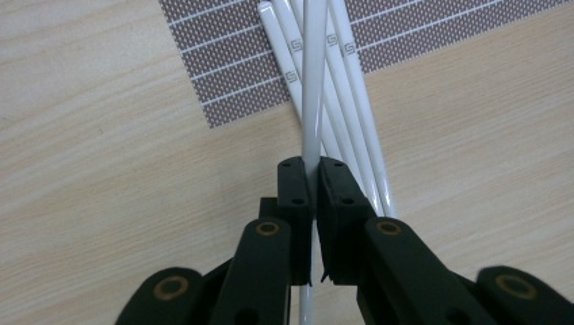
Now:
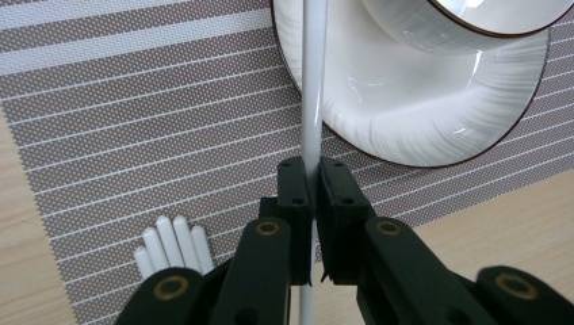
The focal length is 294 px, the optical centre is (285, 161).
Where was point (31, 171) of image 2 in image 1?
out of view
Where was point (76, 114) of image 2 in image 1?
out of view
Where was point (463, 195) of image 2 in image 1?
out of view
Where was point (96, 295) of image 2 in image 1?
[217, 69]
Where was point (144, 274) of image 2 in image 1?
[271, 35]
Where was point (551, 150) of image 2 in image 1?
out of view
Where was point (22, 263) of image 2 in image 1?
[133, 25]
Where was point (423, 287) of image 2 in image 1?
on the gripper
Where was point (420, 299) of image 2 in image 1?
on the gripper
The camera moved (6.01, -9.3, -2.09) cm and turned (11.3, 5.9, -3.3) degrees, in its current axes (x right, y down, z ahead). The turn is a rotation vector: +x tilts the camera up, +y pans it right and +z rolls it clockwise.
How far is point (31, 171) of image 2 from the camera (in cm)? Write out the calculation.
Same point in image 1: out of view, so can't triangulate
Depth ≈ 15.4 cm
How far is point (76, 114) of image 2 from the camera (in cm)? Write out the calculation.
Same point in image 1: out of view, so can't triangulate
Depth ≈ 15.7 cm
